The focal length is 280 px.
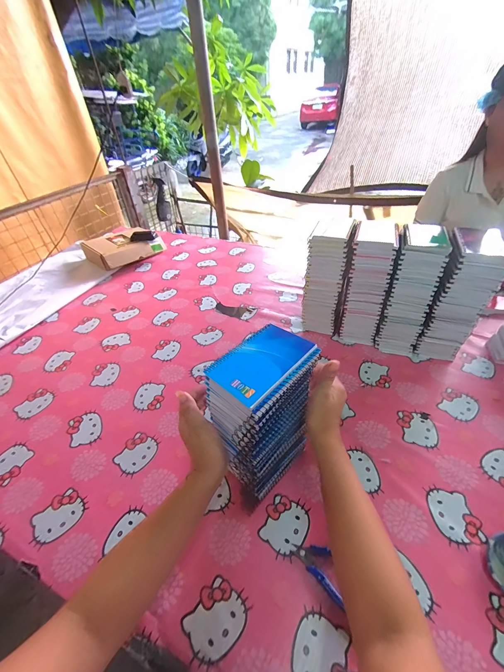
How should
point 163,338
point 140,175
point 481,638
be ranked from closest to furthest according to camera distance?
point 481,638, point 163,338, point 140,175

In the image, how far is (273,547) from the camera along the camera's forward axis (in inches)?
17.75

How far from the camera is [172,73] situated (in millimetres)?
1702

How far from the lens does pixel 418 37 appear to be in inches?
48.08

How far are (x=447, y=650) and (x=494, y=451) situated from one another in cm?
33.5

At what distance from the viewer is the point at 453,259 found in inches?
22.76

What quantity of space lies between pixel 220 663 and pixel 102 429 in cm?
44.7

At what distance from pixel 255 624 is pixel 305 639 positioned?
2.68 inches

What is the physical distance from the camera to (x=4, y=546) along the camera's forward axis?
0.47m

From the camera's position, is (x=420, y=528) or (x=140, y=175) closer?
(x=420, y=528)

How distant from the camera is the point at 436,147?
1.38m

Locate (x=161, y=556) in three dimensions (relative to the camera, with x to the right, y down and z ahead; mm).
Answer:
(-109, 264, 340)

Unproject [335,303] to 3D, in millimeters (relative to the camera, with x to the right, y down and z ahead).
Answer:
(221, -87, 753)

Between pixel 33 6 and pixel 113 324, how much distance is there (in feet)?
5.23

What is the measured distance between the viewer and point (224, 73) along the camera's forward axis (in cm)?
191.8

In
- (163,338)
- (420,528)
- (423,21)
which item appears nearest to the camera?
(420,528)

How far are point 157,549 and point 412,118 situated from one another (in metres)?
1.86

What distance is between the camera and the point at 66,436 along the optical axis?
619 mm

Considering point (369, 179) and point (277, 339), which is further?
point (369, 179)

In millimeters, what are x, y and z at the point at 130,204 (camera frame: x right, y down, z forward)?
(-705, -762, 1645)

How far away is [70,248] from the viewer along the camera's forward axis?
128.6 cm

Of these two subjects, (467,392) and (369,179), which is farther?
(369,179)

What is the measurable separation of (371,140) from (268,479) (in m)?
1.66
